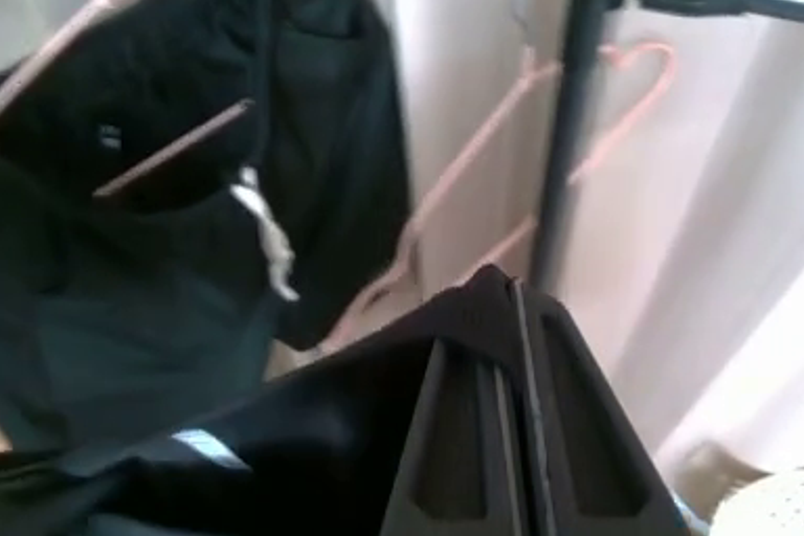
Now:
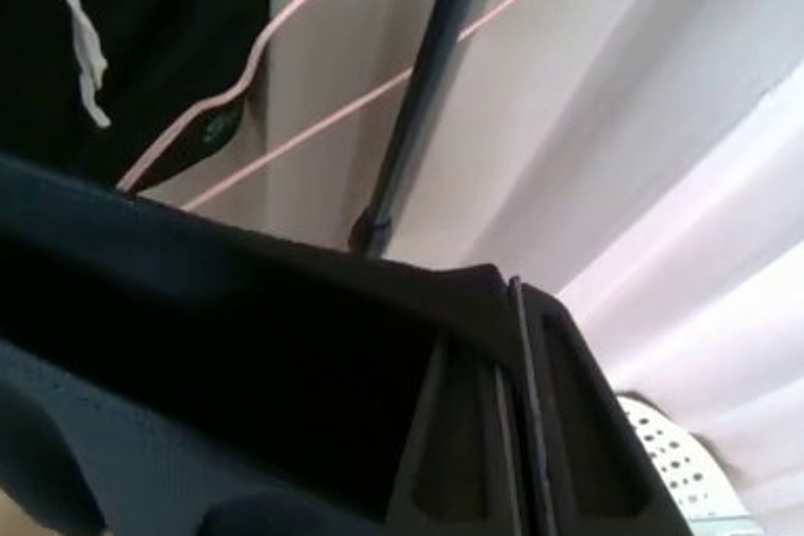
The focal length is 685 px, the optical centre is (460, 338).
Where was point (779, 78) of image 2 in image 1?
out of view
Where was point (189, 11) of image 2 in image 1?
[348, 200]
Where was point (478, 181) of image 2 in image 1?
[618, 285]
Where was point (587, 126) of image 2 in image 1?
[713, 218]
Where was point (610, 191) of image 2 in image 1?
[749, 274]
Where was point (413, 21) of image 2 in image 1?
[533, 162]
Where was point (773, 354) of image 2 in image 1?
out of view
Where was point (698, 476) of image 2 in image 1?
out of view
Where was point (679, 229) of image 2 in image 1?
out of view
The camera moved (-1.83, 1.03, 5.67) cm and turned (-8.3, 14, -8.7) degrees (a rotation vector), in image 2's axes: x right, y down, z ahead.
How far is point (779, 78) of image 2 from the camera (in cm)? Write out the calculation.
Same point in image 1: out of view, so can't triangulate
Depth ~ 56.1 cm
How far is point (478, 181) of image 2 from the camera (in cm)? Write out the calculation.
Same point in image 1: (618, 285)
Lens distortion: small
Without the rotation = (618, 285) rotated by (8.3, -14, 8.7) degrees = (463, 198)
Shift in y = 198 - 181 = 17 px
Pixels from centre = 198 - 338 = -140 px
Depth = (focal length * move down - pixels from centre * move ahead) / shift = (685 * 1.03 - (-140) * 5.67) / 17 = (705.55 - (-793.8)) / 17 = 1499.35 / 17 = 88.2 cm
